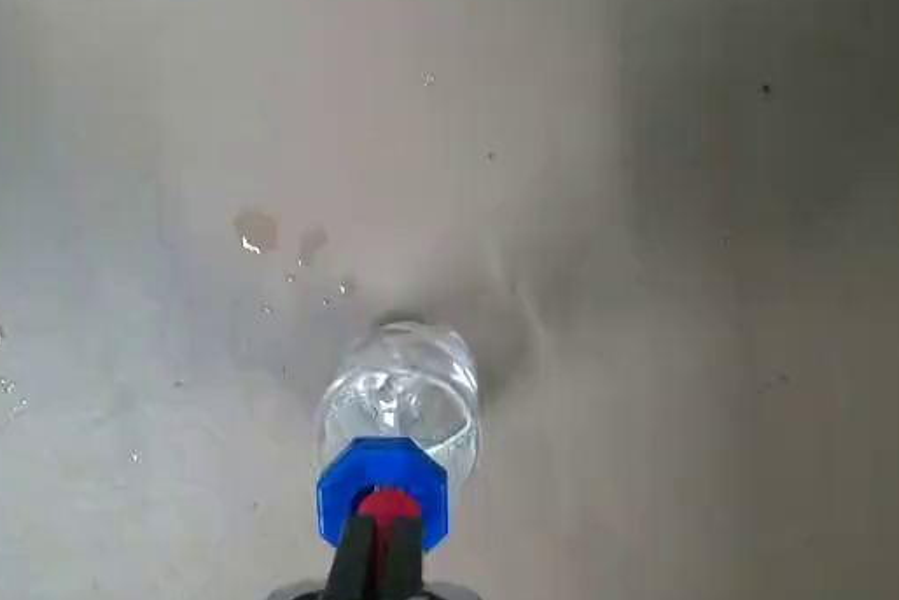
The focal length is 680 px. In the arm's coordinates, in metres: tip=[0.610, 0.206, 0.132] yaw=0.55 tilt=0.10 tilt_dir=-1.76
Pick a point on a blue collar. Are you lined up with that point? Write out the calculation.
Blue collar: at (378, 480)
Going straight down, the gripper lands at: (424, 388)
Offset right in the picture: about -0.004 m
Offset up in the picture: about 0.008 m (measured parallel to the ground, though from here the point appears below the landing spot)
Picture right, in the arm's axes = (cos(yaw), sin(yaw)) = (cos(0.55), sin(0.55)) = (0.853, 0.523)
Picture up, in the arm's axes = (-sin(yaw), cos(yaw)) = (-0.523, 0.853)
Move = offset right * picture right + offset up * picture up = -0.004 * (0.853, 0.523) + 0.008 * (-0.523, 0.853) = (-0.008, 0.005) m
New position = tip + move = (0.610, 0.206) + (-0.008, 0.005) = (0.602, 0.211) m
Length of the move = sqrt((-0.008)^2 + 0.005^2) = 0.009 m
Lined up (within 0.02 m)? 0.009 < 0.02, so yes
